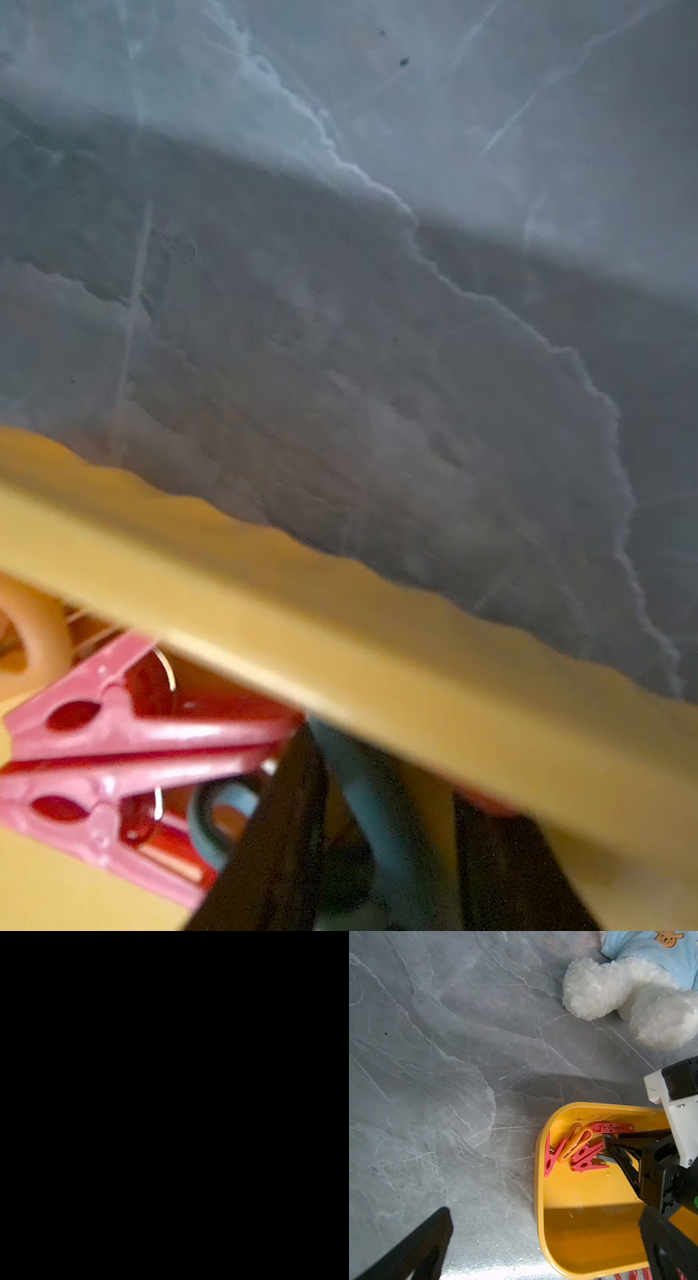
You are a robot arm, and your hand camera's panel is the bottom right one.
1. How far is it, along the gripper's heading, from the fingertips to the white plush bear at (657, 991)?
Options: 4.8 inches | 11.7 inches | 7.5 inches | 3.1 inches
7.5 inches
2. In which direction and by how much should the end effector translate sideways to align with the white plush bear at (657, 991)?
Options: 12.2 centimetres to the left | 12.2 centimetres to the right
12.2 centimetres to the right
